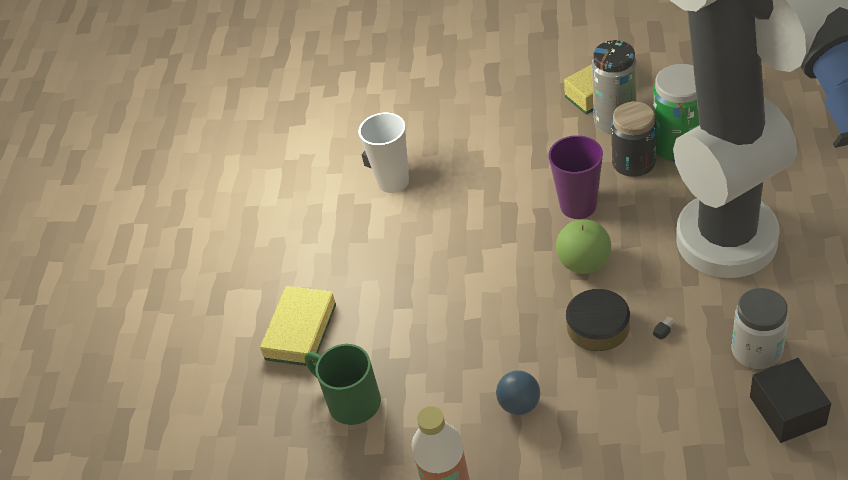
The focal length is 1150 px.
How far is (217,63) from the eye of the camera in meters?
2.06

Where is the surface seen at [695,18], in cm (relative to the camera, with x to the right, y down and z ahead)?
(32.0, -26.1, 136.1)

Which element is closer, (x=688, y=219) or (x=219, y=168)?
(x=688, y=219)

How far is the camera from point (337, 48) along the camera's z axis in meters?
2.05

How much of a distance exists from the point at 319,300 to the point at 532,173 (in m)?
0.40

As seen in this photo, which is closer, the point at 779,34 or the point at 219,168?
the point at 779,34

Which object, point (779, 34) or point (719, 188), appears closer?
point (779, 34)

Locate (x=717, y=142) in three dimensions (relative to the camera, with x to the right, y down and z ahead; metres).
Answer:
(0.368, -0.122, 1.446)

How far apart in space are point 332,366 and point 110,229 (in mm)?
513

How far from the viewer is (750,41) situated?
1.37 m

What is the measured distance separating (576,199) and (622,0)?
53.0 cm

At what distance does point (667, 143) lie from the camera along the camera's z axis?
1.72 m

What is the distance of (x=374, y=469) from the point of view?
1466mm

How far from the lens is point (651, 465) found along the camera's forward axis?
1417 millimetres

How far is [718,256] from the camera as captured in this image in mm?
1574

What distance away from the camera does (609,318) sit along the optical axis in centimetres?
153.0

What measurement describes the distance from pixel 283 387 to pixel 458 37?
0.76 meters

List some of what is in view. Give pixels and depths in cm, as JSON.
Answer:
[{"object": "can", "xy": [598, 319], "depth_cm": 153.1}, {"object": "cup", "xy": [576, 185], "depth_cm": 163.6}]
